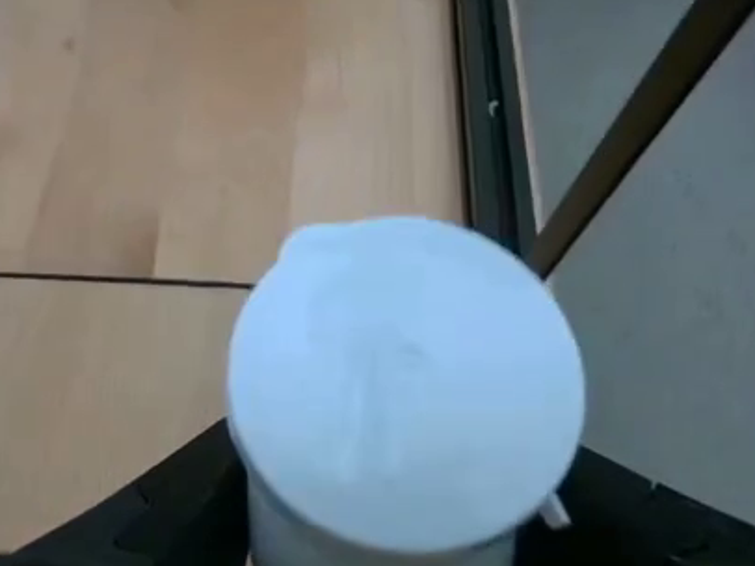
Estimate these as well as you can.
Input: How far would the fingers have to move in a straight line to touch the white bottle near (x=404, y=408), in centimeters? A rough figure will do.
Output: 4 cm
